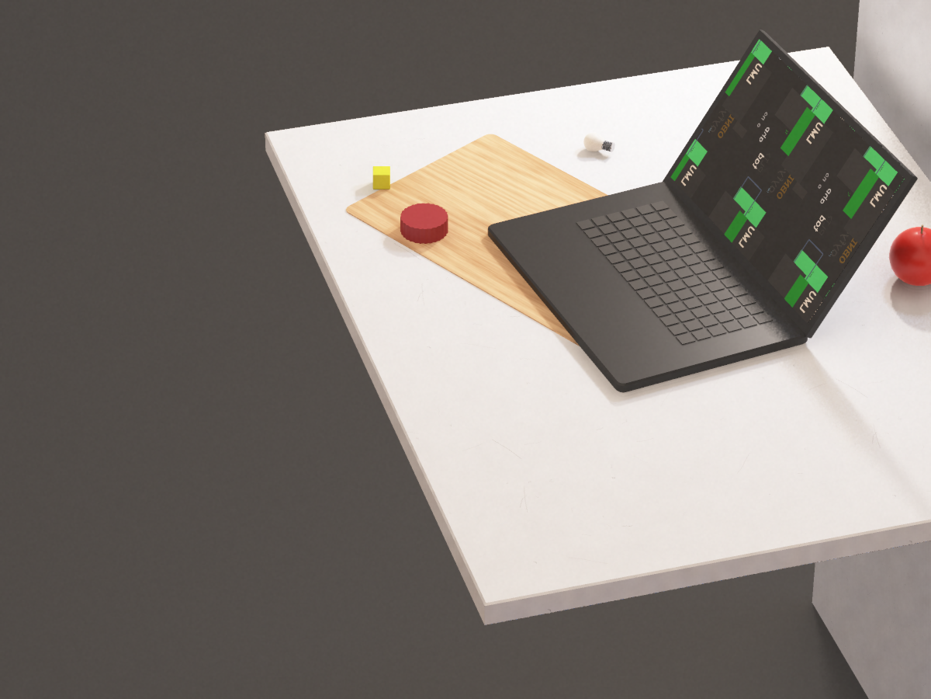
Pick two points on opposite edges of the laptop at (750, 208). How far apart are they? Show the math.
Physical size ≈ 39.4 cm
Opposite edges: (573, 337), (864, 126)
Size in the image = √((864 − 573)² + (337 − 126)²) = 359 px
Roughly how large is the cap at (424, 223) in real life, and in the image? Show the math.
Physical size ≈ 5.4 cm
Opposite edges: (400, 223), (448, 223)
Size in the image = 448 − 400 = 48 px
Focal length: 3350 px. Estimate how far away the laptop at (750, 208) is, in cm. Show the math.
Distance = focal length × physical size / size in the image = 3350 × 39.4 / 359 = 367.7 cm
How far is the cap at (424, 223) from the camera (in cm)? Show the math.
Distance = focal length × physical size / size in the image = 3350 × 5.4 / 48 = 376.9 cm
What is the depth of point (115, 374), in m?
5.17
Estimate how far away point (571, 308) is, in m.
3.69
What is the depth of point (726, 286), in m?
3.72
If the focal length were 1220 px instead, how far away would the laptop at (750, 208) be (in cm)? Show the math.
Distance = focal length × physical size / size in the image = 1220 × 39.4 / 359 = 133.9 cm
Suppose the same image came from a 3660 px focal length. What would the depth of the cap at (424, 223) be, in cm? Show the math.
Distance = focal length × physical size / size in the image = 3660 × 5.4 / 48 = 411.8 cm
